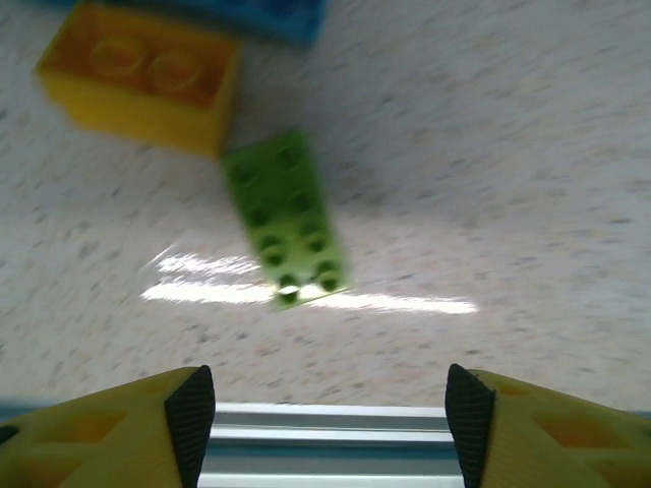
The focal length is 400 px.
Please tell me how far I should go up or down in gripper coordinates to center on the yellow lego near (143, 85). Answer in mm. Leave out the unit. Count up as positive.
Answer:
62
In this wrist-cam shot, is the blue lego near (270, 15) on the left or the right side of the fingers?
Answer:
left
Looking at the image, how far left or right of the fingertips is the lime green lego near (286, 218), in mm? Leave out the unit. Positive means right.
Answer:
-17
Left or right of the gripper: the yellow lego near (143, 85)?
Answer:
left
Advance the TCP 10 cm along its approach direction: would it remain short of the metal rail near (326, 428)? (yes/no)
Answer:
no
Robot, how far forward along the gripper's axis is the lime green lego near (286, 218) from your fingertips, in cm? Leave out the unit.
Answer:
6.6
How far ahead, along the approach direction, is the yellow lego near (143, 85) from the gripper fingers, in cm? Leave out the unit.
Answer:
5.0
